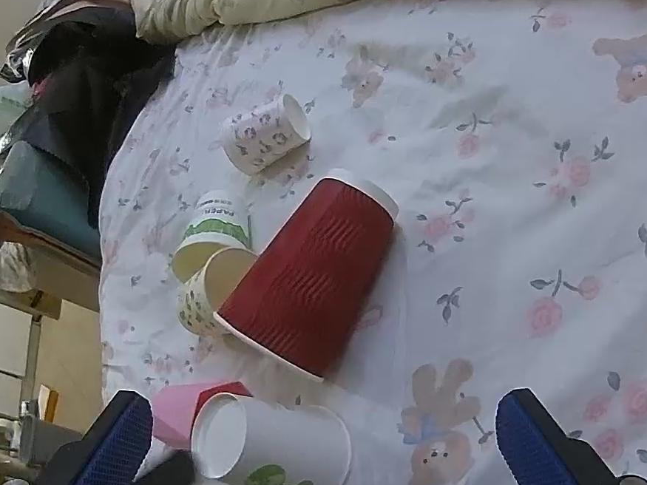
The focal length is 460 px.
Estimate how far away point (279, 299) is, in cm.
27.6
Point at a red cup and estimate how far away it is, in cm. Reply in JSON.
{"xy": [298, 306], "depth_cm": 27.6}
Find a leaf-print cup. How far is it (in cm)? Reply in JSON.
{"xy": [290, 456], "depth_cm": 24.6}
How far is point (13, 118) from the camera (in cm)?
103.3
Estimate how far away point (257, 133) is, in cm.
42.4
